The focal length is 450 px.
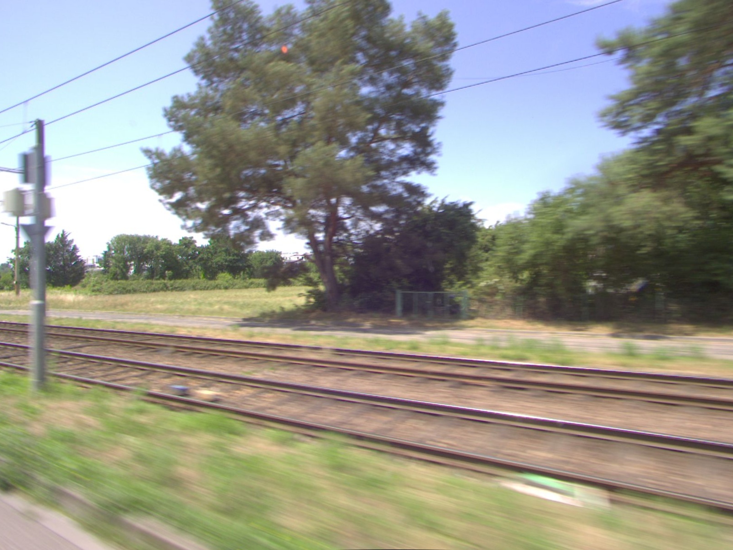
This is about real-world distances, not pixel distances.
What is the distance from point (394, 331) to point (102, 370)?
1044 cm

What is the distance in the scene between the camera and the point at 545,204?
17.7 m

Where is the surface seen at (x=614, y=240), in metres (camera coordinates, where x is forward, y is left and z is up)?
(15.02, -8.51, 1.13)

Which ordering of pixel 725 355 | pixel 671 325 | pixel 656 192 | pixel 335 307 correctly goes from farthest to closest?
pixel 335 307 → pixel 671 325 → pixel 656 192 → pixel 725 355

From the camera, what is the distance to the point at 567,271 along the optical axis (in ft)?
57.8

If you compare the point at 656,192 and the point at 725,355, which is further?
the point at 656,192

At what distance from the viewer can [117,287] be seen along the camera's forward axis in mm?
69093

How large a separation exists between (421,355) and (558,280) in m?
9.11

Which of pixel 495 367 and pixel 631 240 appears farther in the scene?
pixel 631 240

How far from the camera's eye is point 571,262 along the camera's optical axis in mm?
17205

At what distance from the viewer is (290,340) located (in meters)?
14.1

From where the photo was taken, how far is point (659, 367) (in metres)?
8.49

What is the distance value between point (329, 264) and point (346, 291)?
1.65 metres

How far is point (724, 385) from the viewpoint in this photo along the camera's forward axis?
7.08m

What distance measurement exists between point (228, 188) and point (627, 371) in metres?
18.0

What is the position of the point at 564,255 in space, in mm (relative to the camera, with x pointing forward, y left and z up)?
(16677, -7524, 723)

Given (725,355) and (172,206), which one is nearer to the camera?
(725,355)

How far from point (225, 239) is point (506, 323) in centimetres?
1380

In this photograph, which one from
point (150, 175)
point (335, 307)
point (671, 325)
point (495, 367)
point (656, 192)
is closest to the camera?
point (495, 367)

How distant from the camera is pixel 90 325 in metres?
20.9

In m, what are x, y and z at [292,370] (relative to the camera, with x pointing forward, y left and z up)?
(9.66, 1.57, -1.95)

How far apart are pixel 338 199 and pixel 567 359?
999cm

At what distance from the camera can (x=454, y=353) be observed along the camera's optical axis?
10940 millimetres
